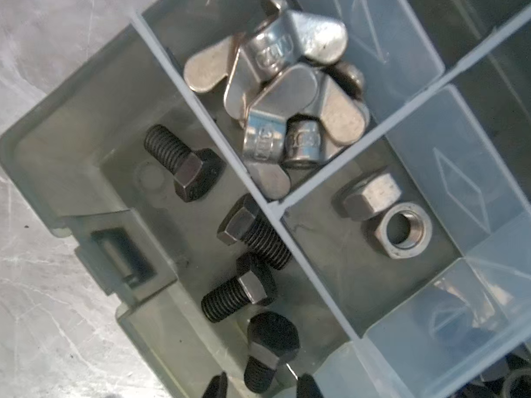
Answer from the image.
Q: Horizontally in the photo, is the path from the black hex-head bolt to the grey organizer box at (47, 164) to the right or to the left?
A: left
Q: With an aperture of 8 mm, is the gripper too narrow for the black hex-head bolt? Yes or no?
A: yes
Q: Looking from the black hex-head bolt in the image, is the grey organizer box at (47, 164) up or down?
A: up
